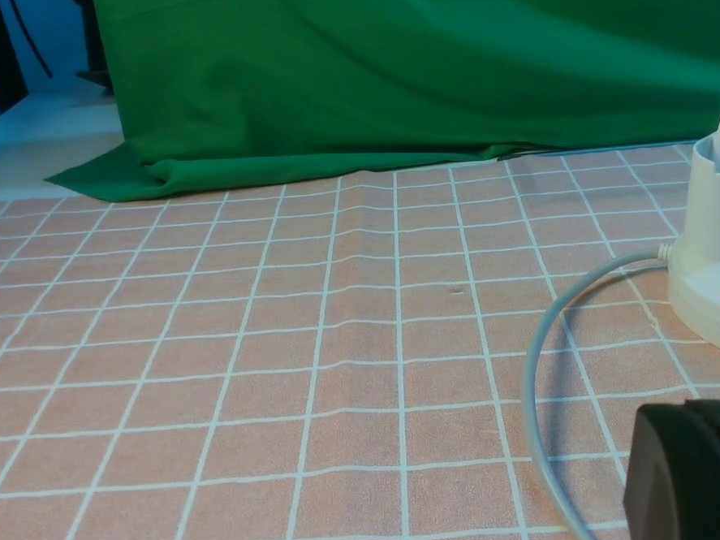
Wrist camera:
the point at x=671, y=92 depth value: 565 mm
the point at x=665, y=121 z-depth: 576 mm
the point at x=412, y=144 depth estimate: 607 mm
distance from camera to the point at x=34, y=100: 913 mm
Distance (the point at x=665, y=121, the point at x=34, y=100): 723 mm
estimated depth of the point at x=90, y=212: 608 mm
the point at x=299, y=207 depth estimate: 569 mm
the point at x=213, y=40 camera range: 583 mm
